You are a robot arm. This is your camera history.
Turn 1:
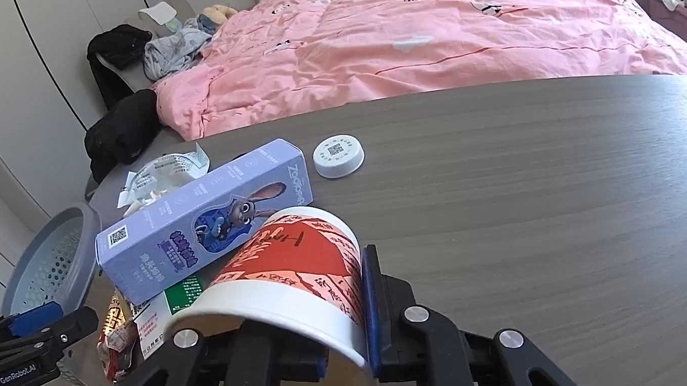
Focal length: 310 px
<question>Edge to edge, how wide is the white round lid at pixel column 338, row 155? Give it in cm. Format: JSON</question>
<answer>{"value_cm": 3.9}</answer>
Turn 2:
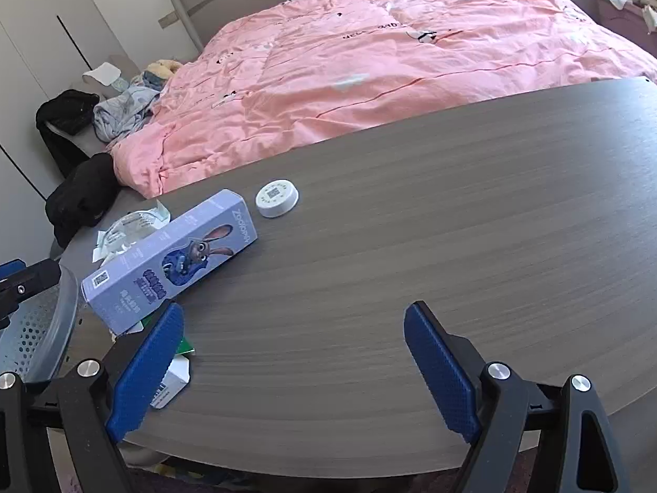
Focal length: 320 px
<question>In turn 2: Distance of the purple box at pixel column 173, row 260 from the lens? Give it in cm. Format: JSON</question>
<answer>{"value_cm": 23.1}</answer>
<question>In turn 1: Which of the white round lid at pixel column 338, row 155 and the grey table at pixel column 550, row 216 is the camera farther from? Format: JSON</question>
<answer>{"value": "white round lid"}</answer>
